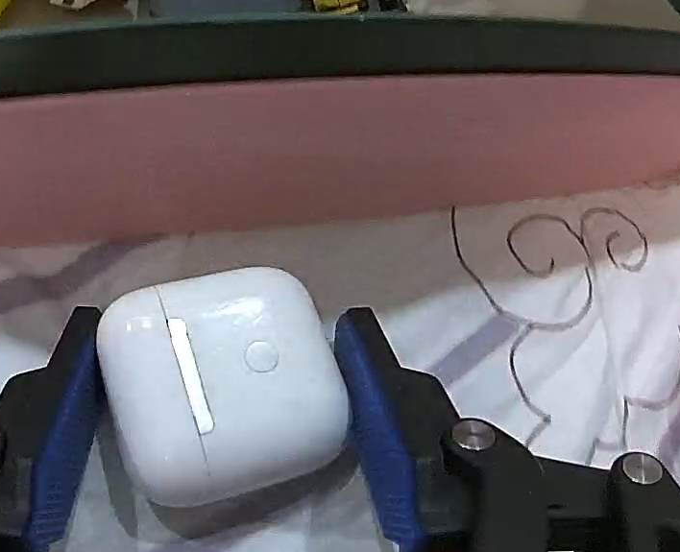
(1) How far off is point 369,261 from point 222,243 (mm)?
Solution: 35 mm
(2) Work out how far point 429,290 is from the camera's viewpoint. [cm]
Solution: 14.2 cm
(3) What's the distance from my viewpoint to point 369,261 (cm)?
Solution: 14.2 cm
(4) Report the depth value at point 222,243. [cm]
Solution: 13.4 cm
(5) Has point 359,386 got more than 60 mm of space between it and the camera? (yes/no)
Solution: yes
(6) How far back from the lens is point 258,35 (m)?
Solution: 0.091 m
